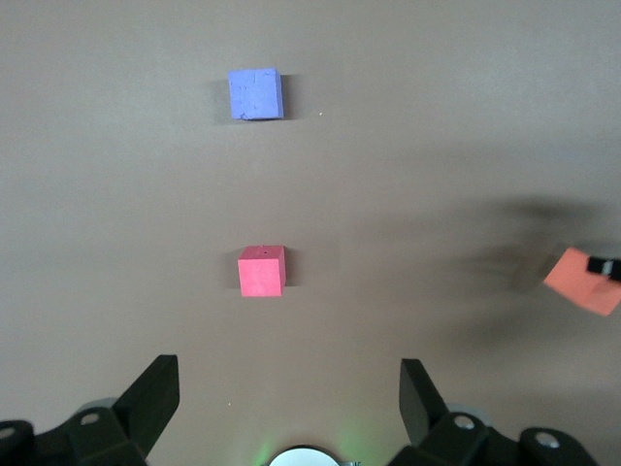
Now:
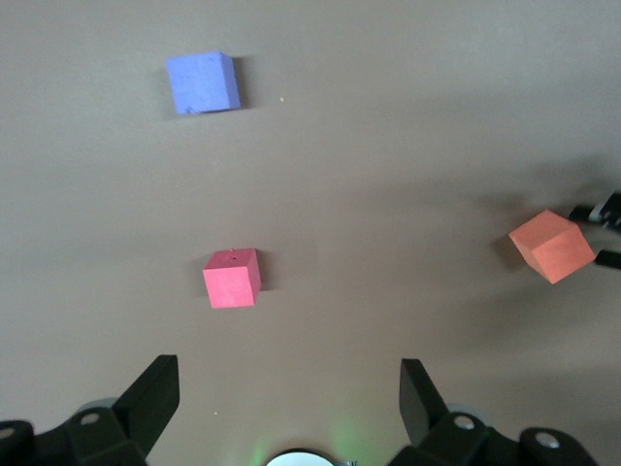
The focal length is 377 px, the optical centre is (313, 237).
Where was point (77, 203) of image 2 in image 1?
[126, 193]
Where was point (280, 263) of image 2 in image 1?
[305, 261]
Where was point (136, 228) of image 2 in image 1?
[177, 220]
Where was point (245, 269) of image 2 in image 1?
[277, 261]
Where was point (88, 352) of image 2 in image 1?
[116, 336]
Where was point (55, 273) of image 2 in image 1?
[97, 257]
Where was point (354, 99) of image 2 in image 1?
[384, 118]
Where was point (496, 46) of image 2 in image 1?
[509, 80]
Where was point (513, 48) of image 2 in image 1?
[524, 83]
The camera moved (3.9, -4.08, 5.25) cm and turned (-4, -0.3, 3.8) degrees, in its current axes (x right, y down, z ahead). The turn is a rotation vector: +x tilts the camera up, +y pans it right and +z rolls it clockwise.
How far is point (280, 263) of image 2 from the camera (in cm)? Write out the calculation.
Match in image 1: (305, 261)
Lens distortion: small
Corrected for the turn = (305, 261) rotated by (4, 0.3, -3.8) degrees = (308, 235)
Shift in x = 308 - 280 = 28 px
Pixels from centre = 308 - 313 = -5 px
Depth = (focal length * move right - pixels from centre * move ahead) / shift = (377 * 3.9 - (-5) * 5.25) / 28 = (1470.3 - (-26.25)) / 28 = 1496.55 / 28 = 53.4 cm
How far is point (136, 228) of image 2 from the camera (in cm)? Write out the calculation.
Match in image 1: (177, 220)
Lens distortion: small
Corrected for the turn = (177, 220) rotated by (4, 0.3, -3.8) degrees = (177, 203)
Shift in x = 177 - 136 = 41 px
Pixels from centre = 177 - 313 = -136 px
Depth = (focal length * move right - pixels from centre * move ahead) / shift = (377 * 3.9 - (-136) * 5.25) / 41 = (1470.3 - (-714)) / 41 = 2184.3 / 41 = 53.3 cm
